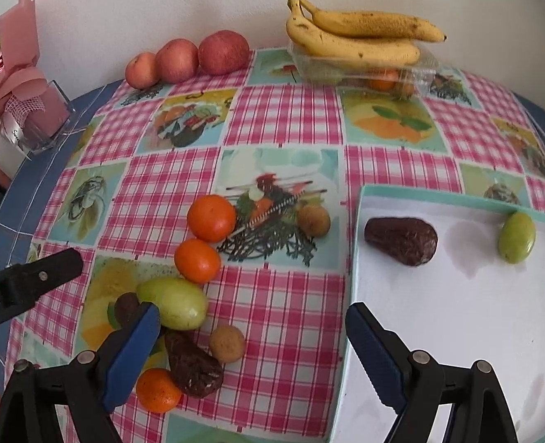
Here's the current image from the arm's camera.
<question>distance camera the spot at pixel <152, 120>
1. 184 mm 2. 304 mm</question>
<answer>2</answer>
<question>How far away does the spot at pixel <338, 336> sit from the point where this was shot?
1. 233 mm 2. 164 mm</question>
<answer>2</answer>
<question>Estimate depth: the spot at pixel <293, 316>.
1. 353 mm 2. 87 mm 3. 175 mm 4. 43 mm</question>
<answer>3</answer>
